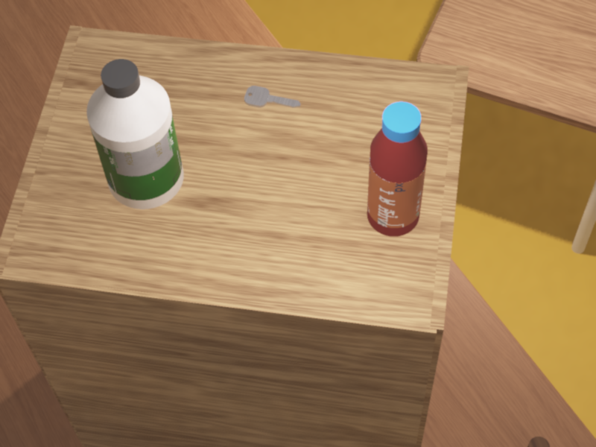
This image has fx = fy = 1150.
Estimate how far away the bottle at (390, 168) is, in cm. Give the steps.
Physical span ≈ 4.5 cm
Edge pixels: (369, 167), (424, 171)
Apparent span = sqrt((424 - 369)^2 + (171 - 167)^2) = 55 px
Distance from the camera = focal length * physical span / apparent span = 1150 * 4.5 / 55 = 94.1 cm
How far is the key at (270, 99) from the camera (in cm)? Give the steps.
Physical span ≈ 5.4 cm
Edge pixels: (245, 94), (299, 105)
Apparent span = sqrt((299 - 245)^2 + (105 - 94)^2) = 55 px
Distance from the camera = focal length * physical span / apparent span = 1150 * 5.4 / 55 = 112.9 cm
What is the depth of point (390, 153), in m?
0.908
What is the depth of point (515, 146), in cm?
264.6
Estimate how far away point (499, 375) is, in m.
1.535
